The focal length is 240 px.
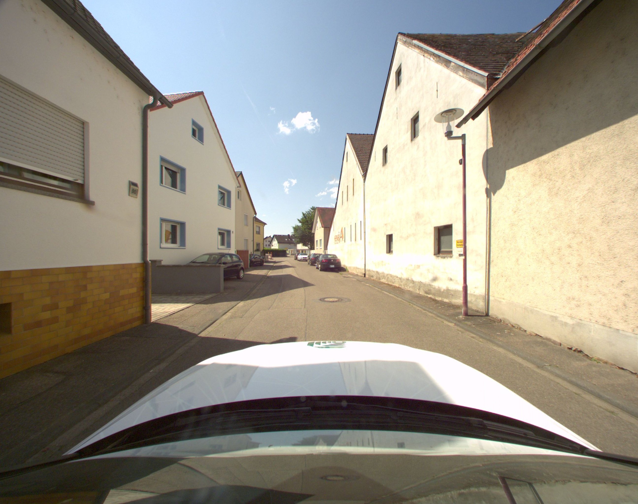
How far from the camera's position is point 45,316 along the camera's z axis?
327 centimetres

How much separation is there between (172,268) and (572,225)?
11037mm

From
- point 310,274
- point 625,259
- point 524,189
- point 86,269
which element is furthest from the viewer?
point 310,274

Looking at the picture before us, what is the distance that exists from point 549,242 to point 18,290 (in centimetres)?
786

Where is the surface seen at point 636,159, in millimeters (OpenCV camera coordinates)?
(3926, -1129, 2995)

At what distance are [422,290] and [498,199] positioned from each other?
13.2 feet

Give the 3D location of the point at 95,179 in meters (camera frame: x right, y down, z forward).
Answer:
(-3.84, -1.18, 4.03)

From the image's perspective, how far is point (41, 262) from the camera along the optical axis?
326 centimetres

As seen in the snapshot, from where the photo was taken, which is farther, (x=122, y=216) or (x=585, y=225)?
(x=122, y=216)

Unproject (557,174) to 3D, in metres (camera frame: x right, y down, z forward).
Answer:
(3.93, -1.25, 4.00)

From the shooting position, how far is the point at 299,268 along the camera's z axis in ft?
72.5

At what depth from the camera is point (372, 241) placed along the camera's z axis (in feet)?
44.0

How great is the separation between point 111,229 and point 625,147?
26.0 feet

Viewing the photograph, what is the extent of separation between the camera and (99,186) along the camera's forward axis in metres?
4.09

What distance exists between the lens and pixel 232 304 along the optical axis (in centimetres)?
727

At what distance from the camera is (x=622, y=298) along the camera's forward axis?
3113mm

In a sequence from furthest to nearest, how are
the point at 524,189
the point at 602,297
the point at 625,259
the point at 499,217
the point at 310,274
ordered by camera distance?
the point at 310,274 → the point at 499,217 → the point at 524,189 → the point at 602,297 → the point at 625,259

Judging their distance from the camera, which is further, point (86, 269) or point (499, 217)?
point (499, 217)

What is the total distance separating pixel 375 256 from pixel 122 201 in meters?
10.8

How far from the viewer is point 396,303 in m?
7.13

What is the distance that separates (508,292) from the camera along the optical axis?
502 centimetres

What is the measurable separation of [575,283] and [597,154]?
189 cm

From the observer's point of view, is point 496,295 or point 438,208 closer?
point 496,295
